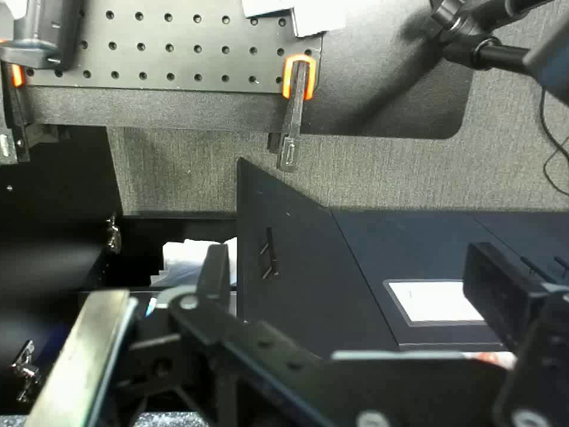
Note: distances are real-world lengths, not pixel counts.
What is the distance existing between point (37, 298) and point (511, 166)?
1.317m

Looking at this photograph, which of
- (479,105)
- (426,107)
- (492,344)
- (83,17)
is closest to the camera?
(83,17)

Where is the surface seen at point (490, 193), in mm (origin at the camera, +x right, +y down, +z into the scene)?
(649, -64, 1391)

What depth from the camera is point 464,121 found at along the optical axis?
129.6cm

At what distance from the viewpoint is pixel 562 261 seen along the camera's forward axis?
970mm

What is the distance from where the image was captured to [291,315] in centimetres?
61.6

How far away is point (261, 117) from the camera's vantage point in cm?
44.5

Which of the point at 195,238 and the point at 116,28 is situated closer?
the point at 116,28

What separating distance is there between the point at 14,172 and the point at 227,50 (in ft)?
1.533

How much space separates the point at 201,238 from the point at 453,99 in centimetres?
95.9

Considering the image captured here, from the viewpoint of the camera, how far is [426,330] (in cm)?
74.2

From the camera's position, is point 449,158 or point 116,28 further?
point 449,158

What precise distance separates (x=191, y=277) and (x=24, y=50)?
93.6 centimetres

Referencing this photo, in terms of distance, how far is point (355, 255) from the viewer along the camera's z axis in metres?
1.005

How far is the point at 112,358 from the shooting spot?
0.091 metres

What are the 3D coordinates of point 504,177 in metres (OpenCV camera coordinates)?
(0.684, -0.112, 1.373)

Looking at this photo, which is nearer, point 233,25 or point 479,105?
point 233,25

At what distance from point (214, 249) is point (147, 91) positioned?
1.080 feet

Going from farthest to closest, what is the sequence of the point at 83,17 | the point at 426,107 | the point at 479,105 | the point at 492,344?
the point at 479,105
the point at 492,344
the point at 426,107
the point at 83,17

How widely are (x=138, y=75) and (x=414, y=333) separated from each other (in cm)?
58.2

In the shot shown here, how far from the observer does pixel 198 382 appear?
0.114 meters

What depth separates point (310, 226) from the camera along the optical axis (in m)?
1.023

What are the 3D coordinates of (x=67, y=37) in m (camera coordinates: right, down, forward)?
(-0.193, -0.157, 0.383)
